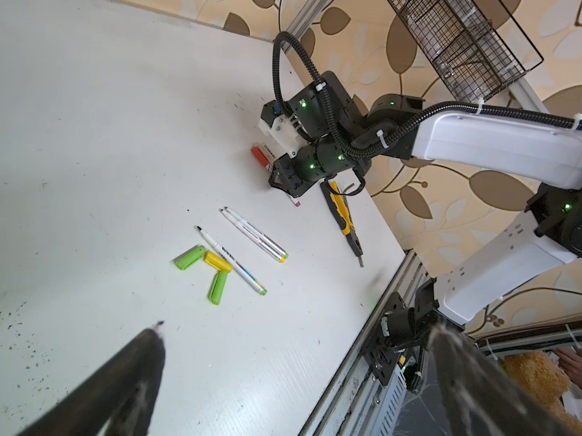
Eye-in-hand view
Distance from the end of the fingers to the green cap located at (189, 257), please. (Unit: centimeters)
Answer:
30.6
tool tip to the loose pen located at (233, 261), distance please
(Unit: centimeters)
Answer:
32.6
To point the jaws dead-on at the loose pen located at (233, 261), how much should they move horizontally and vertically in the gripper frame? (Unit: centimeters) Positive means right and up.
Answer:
[-9.3, -18.1]
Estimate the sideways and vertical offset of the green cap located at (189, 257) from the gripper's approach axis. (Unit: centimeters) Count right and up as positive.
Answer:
[-14.1, -15.1]
